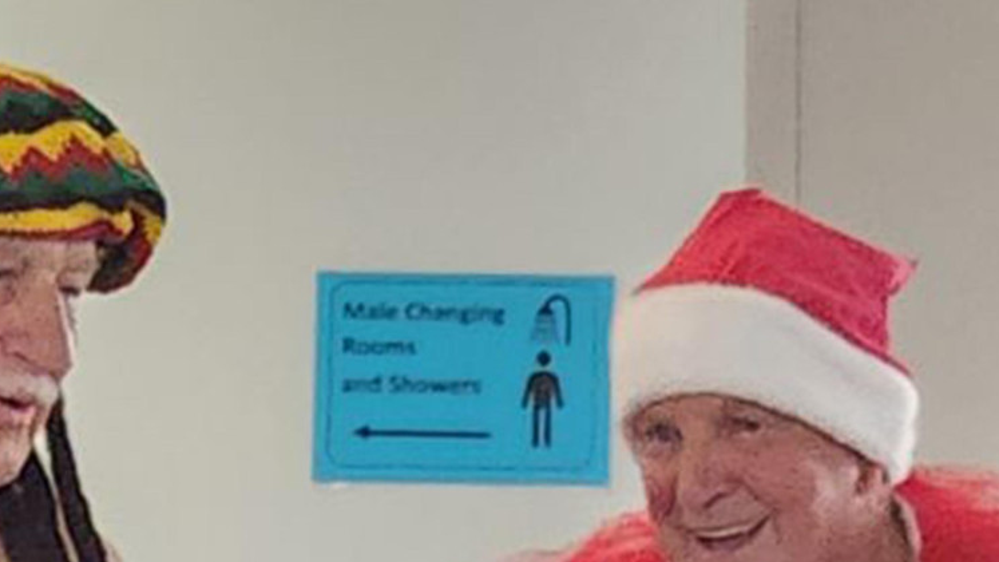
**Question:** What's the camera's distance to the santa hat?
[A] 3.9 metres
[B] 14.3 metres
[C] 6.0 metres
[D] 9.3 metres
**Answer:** A

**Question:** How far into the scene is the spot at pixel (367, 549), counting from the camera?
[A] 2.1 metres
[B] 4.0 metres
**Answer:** B

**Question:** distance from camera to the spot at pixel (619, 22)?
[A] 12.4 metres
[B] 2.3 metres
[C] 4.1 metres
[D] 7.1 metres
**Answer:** C

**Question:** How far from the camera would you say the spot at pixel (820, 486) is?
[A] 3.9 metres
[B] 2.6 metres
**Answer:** A

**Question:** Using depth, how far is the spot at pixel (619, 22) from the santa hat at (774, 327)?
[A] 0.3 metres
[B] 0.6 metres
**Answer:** A

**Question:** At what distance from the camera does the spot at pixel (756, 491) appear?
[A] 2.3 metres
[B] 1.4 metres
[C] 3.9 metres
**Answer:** C

